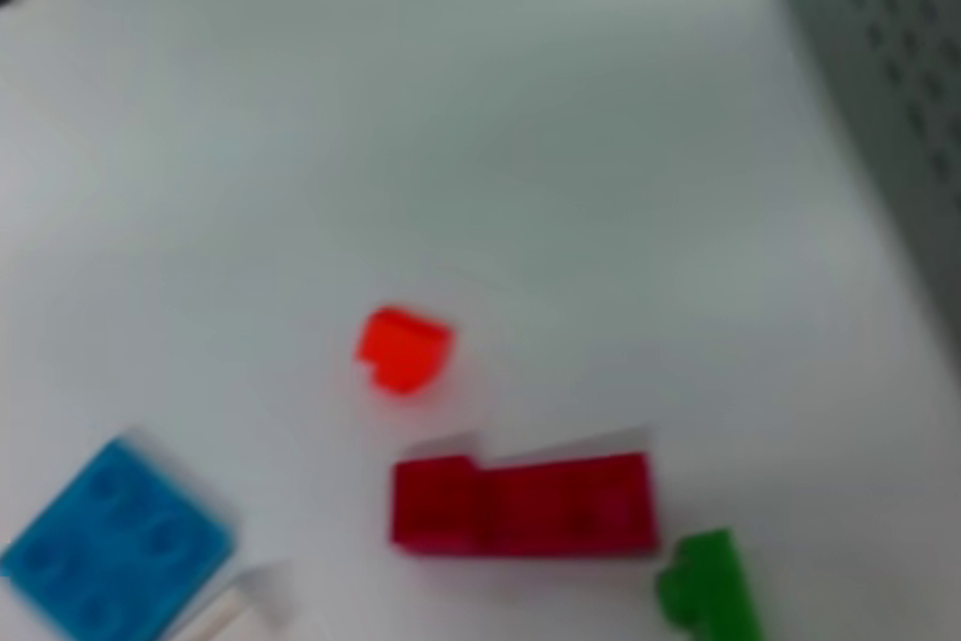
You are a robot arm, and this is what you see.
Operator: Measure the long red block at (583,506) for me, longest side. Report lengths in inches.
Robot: 2 in
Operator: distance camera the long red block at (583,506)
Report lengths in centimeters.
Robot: 23 cm
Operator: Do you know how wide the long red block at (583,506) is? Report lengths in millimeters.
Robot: 16 mm
